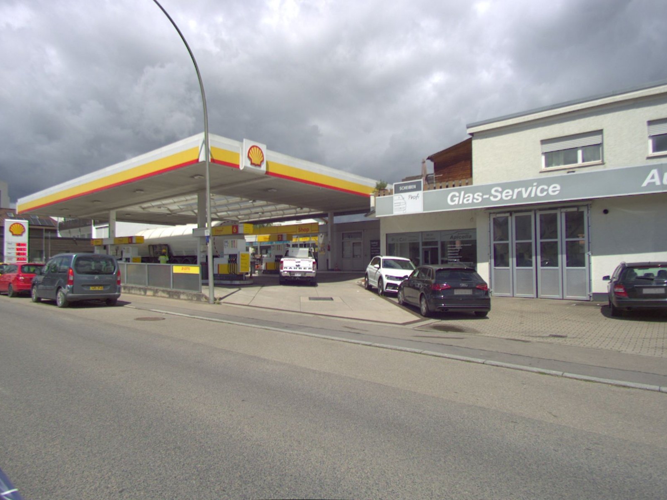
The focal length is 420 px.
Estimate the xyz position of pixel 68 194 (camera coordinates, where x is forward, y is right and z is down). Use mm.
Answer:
(23145, -15358, -3128)

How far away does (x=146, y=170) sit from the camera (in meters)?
17.7

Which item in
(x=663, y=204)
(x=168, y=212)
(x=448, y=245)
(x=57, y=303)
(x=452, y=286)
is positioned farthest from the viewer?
(x=168, y=212)

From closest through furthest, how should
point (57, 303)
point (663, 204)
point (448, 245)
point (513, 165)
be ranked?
point (57, 303), point (663, 204), point (513, 165), point (448, 245)

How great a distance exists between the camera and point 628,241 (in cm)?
1543

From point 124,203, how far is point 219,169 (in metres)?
12.0

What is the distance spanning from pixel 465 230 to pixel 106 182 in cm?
1774

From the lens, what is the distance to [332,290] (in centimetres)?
1925

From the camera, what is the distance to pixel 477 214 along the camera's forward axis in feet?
61.4

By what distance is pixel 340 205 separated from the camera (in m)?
28.2

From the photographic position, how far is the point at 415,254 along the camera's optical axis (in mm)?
24781

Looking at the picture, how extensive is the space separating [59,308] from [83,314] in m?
1.68

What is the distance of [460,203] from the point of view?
17.9m

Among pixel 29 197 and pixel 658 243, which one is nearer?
pixel 658 243

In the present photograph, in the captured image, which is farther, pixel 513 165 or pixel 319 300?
pixel 513 165

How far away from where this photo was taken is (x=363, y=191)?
77.9 ft

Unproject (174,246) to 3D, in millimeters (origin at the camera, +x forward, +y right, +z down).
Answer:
(26269, -10332, -196)

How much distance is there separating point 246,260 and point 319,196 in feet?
21.9

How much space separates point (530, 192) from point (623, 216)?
312 cm

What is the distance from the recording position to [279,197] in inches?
966

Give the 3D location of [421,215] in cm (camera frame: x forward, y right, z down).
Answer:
(2122, 436, -168)

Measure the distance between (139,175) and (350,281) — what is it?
1312 centimetres
